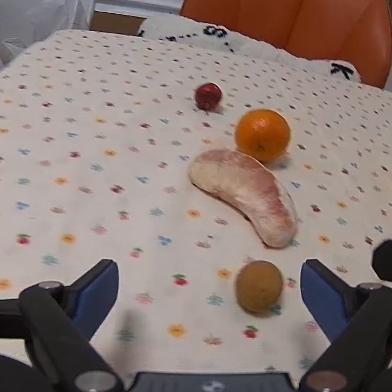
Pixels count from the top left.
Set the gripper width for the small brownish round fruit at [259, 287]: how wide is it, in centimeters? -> The real width of the small brownish round fruit at [259, 287] is roughly 2.5 cm.
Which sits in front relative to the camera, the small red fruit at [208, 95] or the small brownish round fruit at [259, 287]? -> Between the small red fruit at [208, 95] and the small brownish round fruit at [259, 287], the one closer to the camera is the small brownish round fruit.
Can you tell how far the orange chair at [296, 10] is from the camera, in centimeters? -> The orange chair at [296, 10] sits 84.5 cm from the camera.
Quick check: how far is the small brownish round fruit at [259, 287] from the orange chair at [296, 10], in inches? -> Between the small brownish round fruit at [259, 287] and the orange chair at [296, 10], the distance is 31.7 in.
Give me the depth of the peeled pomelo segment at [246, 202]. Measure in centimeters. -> The depth of the peeled pomelo segment at [246, 202] is 25.5 cm.
